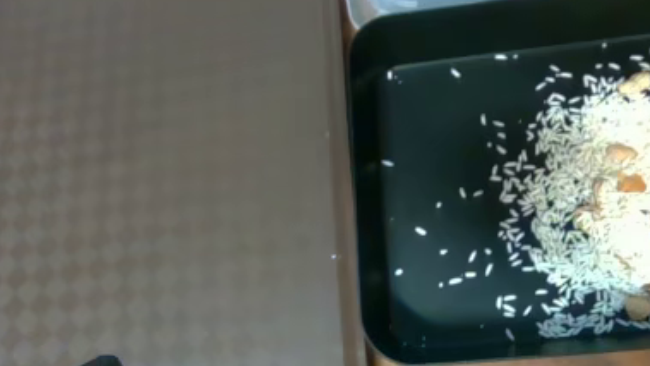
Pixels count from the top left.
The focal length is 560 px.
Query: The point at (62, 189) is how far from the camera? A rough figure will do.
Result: Maybe 371 mm.
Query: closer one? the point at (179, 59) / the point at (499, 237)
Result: The nearer one is the point at (499, 237).
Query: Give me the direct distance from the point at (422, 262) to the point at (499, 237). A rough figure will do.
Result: Straight line: 44 mm.
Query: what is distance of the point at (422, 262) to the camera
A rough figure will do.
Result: 301 mm, roughly.
